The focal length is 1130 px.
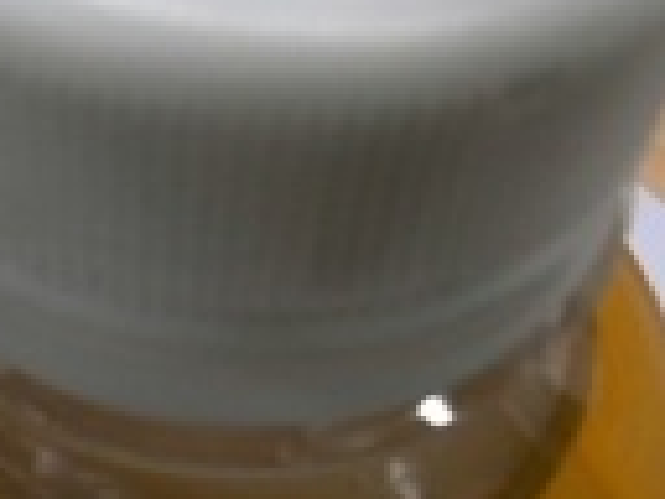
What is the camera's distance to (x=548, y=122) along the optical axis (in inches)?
1.81

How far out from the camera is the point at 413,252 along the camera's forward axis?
48mm

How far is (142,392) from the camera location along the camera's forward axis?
0.053 meters

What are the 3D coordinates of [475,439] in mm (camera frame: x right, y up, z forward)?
(8, -10, 64)

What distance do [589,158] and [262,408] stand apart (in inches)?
0.72

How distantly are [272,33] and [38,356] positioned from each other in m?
0.021

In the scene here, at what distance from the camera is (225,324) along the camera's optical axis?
49mm

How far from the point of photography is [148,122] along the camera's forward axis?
41 mm

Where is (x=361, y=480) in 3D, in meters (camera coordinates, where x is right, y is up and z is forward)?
(0.001, -0.012, 0.060)

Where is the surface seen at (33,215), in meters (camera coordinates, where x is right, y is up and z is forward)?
(-0.012, 0.001, 0.045)

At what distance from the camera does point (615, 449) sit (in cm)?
7.4

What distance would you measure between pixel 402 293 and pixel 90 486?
20mm

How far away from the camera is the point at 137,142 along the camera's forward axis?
4.1 centimetres

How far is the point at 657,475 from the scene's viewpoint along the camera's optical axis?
0.251 feet

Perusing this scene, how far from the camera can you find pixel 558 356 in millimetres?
68
